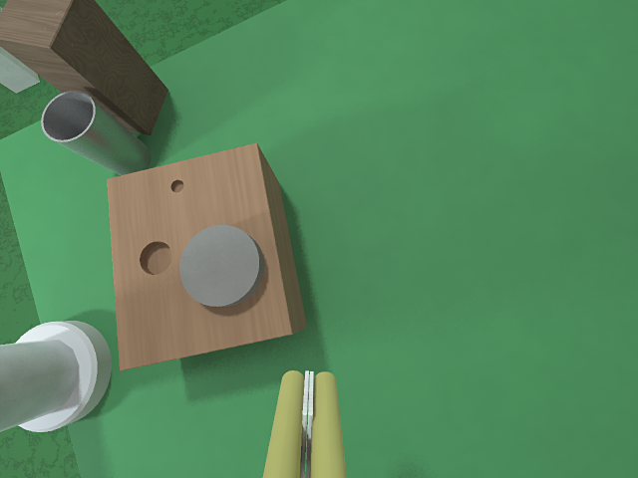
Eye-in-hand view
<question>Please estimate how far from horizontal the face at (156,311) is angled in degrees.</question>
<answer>0</answer>
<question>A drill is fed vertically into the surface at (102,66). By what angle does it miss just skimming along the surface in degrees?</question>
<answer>0</answer>
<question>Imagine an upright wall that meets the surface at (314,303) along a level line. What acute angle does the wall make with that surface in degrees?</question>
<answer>90</answer>
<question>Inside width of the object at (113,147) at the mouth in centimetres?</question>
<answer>4.3</answer>
